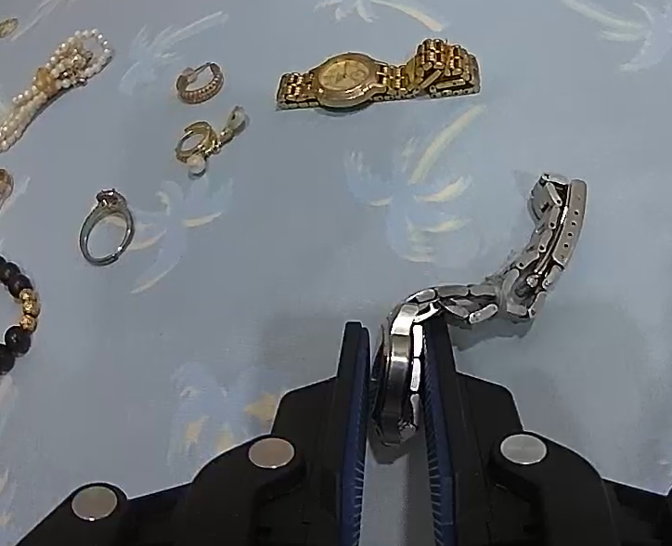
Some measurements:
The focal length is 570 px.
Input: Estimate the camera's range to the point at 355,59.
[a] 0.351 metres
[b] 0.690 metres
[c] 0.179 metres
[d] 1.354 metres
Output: [c] 0.179 metres
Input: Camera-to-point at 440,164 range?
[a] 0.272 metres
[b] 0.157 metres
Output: [b] 0.157 metres
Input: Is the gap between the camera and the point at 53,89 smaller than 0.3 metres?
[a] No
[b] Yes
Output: [b] Yes
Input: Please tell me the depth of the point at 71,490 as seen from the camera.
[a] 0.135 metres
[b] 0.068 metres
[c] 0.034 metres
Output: [a] 0.135 metres
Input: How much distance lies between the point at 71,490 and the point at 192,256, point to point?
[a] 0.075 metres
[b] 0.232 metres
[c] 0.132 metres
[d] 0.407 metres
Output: [a] 0.075 metres
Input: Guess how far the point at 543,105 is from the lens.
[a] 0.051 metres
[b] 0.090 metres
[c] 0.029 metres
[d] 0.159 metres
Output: [d] 0.159 metres
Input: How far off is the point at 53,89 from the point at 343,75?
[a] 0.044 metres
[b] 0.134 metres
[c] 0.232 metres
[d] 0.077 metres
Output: [b] 0.134 metres
